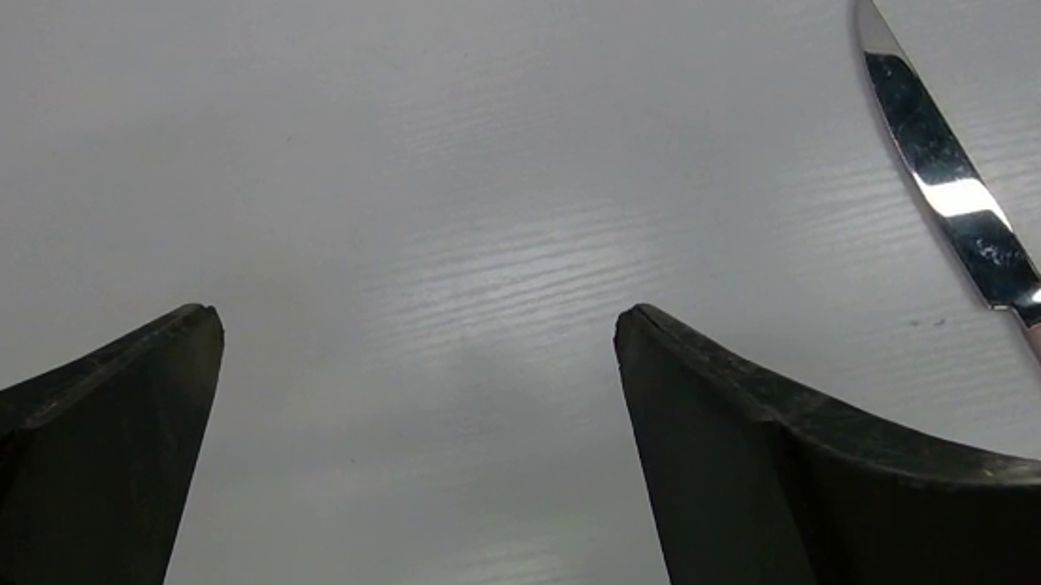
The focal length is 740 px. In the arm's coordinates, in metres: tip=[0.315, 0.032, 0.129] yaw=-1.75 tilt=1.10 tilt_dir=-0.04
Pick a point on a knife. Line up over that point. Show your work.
Knife: pixel (968, 214)
Going straight down, the gripper lands at: (510, 342)
Offset right in the image: about 0.147 m
Offset up in the image: about 0.037 m
Image right, in the arm's axes = (cos(yaw), sin(yaw)) = (cos(-1.75), sin(-1.75)) = (-0.178, -0.984)
Image up, in the arm's axes = (-sin(yaw), cos(yaw)) = (0.984, -0.178)
Move = offset right * image right + offset up * image up = 0.147 * (-0.178, -0.984) + 0.037 * (0.984, -0.178) = (0.010, -0.151) m
Goal = tip + move = (0.315, 0.032) + (0.010, -0.151) = (0.325, -0.119) m
Length of the move = sqrt(0.010^2 + (-0.151)^2) = 0.151 m
Lined up before the move (within 0.02 m)? 0.151 >= 0.02, so no
